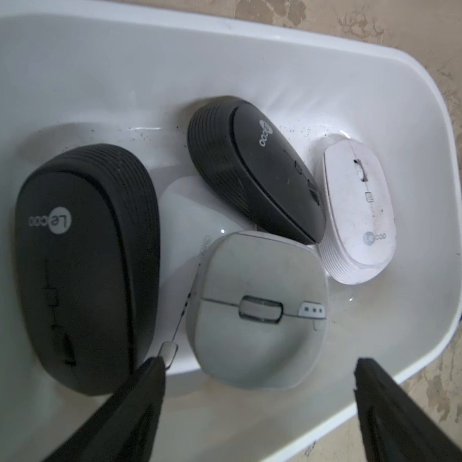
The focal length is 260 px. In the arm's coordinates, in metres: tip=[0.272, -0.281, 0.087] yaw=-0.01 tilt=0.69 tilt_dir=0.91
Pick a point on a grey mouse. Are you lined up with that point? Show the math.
Grey mouse: pixel (257, 308)
Spot straight below the gripper: (257, 364)
Gap right in the picture ~ 0.001 m
Gap up in the picture ~ 0.020 m
Picture right, in the arm's axes = (cos(yaw), sin(yaw)) = (cos(-0.01), sin(-0.01)) = (1.000, -0.010)
Picture up, in the arm's axes = (-sin(yaw), cos(yaw)) = (0.010, 1.000)
Move = gap right * picture right + gap up * picture up = 0.001 * (1.000, -0.010) + 0.020 * (0.010, 1.000) = (0.001, 0.020) m
New position = tip + move = (0.272, -0.281) + (0.001, 0.020) = (0.273, -0.261) m
Length of the move = sqrt(0.001**2 + 0.020**2) = 0.02002 m
Lined up (within 0.02 m)? 0.02002 >= 0.02, so no
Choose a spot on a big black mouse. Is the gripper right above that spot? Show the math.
Big black mouse: pixel (85, 260)
Spot straight below the gripper: (257, 364)
Gap right in the picture ~ -0.058 m
Gap up in the picture ~ 0.038 m
Picture right, in the arm's axes = (cos(yaw), sin(yaw)) = (cos(-0.01), sin(-0.01)) = (1.000, -0.010)
Picture up, in the arm's axes = (-sin(yaw), cos(yaw)) = (0.010, 1.000)
Move = gap right * picture right + gap up * picture up = -0.058 * (1.000, -0.010) + 0.038 * (0.010, 1.000) = (-0.058, 0.039) m
New position = tip + move = (0.272, -0.281) + (-0.058, 0.039) = (0.214, -0.242) m
Length of the move = sqrt((-0.058)**2 + 0.039**2) = 0.070 m
Lined up (within 0.02 m)? 0.070 >= 0.02, so no
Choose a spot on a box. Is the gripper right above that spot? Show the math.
Box: pixel (66, 60)
Spot straight below the gripper: (257, 364)
Gap right in the picture ~ -0.065 m
Gap up in the picture ~ 0.101 m
Picture right, in the arm's axes = (cos(yaw), sin(yaw)) = (cos(-0.01), sin(-0.01)) = (1.000, -0.010)
Picture up, in the arm's axes = (-sin(yaw), cos(yaw)) = (0.010, 1.000)
Move = gap right * picture right + gap up * picture up = -0.065 * (1.000, -0.010) + 0.101 * (0.010, 1.000) = (-0.064, 0.102) m
New position = tip + move = (0.272, -0.281) + (-0.064, 0.102) = (0.208, -0.179) m
Length of the move = sqrt((-0.064)**2 + 0.102**2) = 0.120 m
Lined up (within 0.02 m)? 0.120 >= 0.02, so no
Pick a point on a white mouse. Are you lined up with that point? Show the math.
White mouse: pixel (357, 211)
Spot straight below the gripper: (257, 364)
Gap right in the picture ~ 0.090 m
Gap up in the picture ~ 0.063 m
Picture right, in the arm's axes = (cos(yaw), sin(yaw)) = (cos(-0.01), sin(-0.01)) = (1.000, -0.010)
Picture up, in the arm's axes = (-sin(yaw), cos(yaw)) = (0.010, 1.000)
Move = gap right * picture right + gap up * picture up = 0.090 * (1.000, -0.010) + 0.063 * (0.010, 1.000) = (0.091, 0.062) m
New position = tip + move = (0.272, -0.281) + (0.091, 0.062) = (0.363, -0.219) m
Length of the move = sqrt(0.091**2 + 0.062**2) = 0.110 m
Lined up (within 0.02 m)? 0.110 >= 0.02, so no
